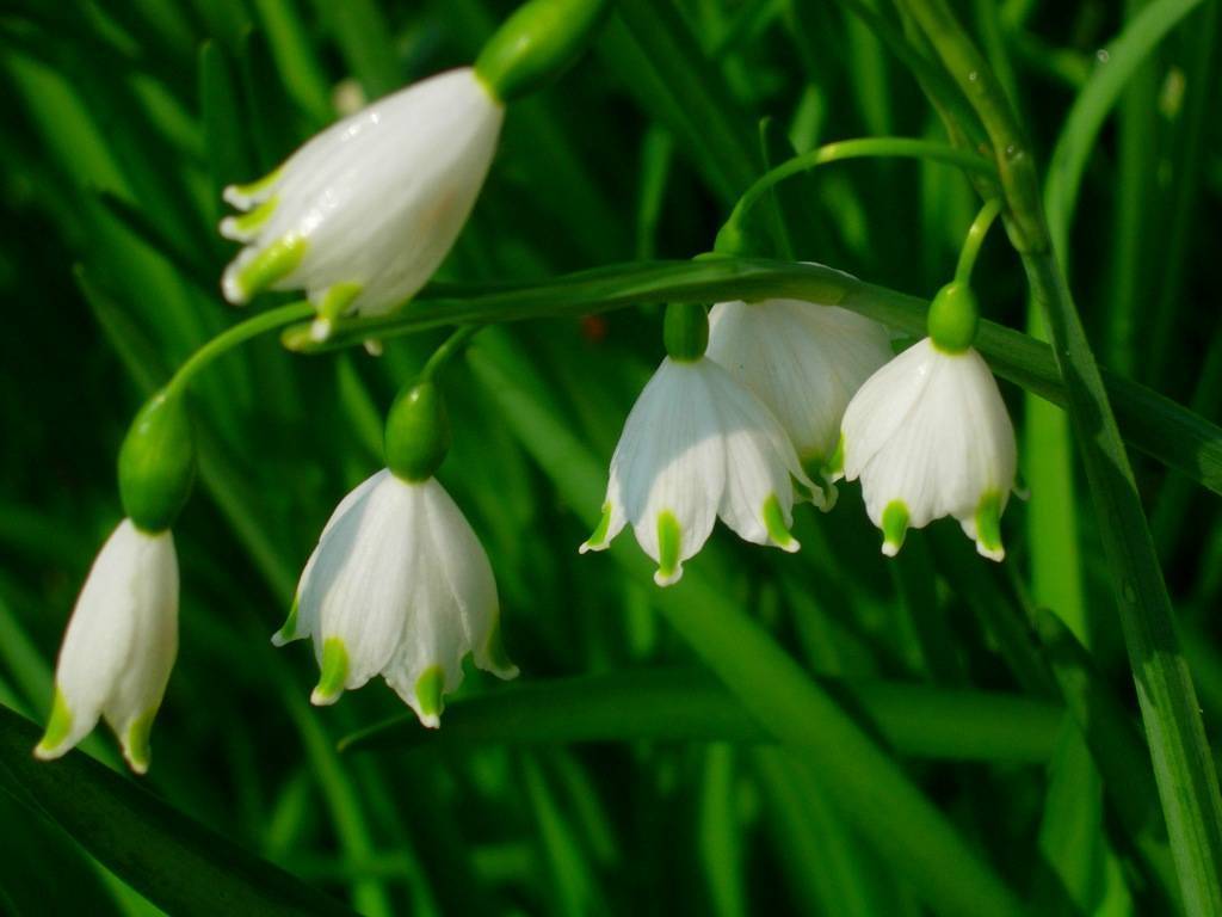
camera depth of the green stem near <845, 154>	15.7 centimetres
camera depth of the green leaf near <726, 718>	20.3 centimetres
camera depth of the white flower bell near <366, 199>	14.1 centimetres
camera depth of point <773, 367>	17.0 centimetres
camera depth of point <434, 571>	16.4 centimetres
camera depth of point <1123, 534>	15.5 centimetres
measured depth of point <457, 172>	14.3 centimetres
